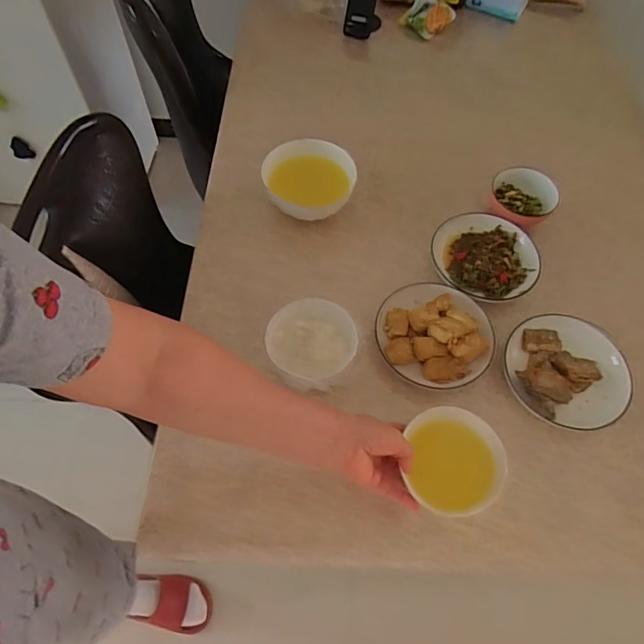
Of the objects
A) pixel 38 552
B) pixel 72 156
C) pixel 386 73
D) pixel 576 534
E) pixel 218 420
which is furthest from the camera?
pixel 386 73

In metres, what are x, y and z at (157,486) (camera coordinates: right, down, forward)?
(-0.212, 0.211, 0.607)

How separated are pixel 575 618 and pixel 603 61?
126.0 centimetres

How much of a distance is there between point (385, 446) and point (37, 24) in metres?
1.253

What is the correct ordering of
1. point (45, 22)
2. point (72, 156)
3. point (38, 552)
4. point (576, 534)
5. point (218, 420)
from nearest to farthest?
point (218, 420) → point (38, 552) → point (576, 534) → point (72, 156) → point (45, 22)

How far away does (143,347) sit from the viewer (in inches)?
14.73

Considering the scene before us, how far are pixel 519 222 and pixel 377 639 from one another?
1025 millimetres

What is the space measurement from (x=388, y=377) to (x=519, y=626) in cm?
85.3

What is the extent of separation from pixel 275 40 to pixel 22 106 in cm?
71.4

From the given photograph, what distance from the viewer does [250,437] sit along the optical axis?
1.466 ft

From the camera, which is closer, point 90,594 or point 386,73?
point 90,594

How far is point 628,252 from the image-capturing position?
2.762 ft

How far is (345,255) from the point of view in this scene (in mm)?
803

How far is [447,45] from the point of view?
1058 mm

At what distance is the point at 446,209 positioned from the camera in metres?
0.841

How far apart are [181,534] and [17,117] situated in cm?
129.3

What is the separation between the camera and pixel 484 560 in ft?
1.933

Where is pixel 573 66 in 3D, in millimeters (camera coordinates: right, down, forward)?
(558, -566, 1043)

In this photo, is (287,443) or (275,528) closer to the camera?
(287,443)

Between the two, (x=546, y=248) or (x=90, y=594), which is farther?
(x=546, y=248)

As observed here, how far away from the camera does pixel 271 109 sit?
107.1 centimetres

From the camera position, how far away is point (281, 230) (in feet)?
2.649

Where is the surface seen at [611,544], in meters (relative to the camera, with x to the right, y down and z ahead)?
(0.361, 0.278, 0.588)
